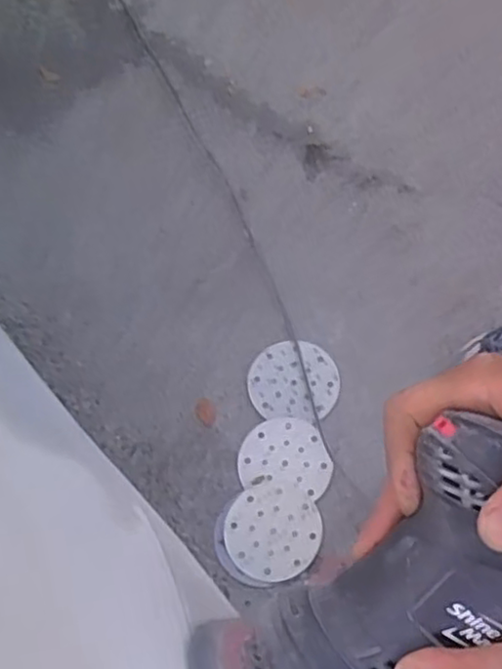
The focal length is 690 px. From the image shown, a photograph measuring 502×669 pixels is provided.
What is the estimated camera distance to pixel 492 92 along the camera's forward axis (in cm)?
135.4

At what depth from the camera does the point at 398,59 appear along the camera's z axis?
138.3cm

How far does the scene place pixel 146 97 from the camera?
1.333 m

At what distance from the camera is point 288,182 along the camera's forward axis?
126.2 centimetres

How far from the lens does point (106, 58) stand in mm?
1368

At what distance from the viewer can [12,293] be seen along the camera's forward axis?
1.200 metres

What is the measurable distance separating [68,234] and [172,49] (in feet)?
1.392

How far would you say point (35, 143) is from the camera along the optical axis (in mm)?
1338

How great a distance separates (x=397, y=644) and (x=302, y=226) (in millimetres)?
1016

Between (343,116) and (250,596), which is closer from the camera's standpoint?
(250,596)

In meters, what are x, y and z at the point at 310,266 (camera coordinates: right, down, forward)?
(0.103, -0.116, 1.204)

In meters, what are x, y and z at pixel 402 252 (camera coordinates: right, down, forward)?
(0.264, -0.142, 1.202)

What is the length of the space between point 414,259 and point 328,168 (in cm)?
23.0

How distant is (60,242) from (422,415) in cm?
103.6

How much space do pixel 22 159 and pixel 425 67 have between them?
0.785 meters

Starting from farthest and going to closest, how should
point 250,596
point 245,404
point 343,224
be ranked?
point 343,224 > point 245,404 > point 250,596

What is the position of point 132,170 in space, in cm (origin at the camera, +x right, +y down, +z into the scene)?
(-21.1, -29.2, 128.5)

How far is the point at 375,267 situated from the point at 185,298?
0.331 meters

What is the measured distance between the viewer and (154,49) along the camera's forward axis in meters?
1.375

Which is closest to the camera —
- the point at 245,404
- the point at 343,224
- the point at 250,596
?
the point at 250,596

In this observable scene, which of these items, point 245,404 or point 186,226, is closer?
point 245,404

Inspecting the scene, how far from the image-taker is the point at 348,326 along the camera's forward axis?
1.164 meters

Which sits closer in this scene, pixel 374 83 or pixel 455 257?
pixel 455 257
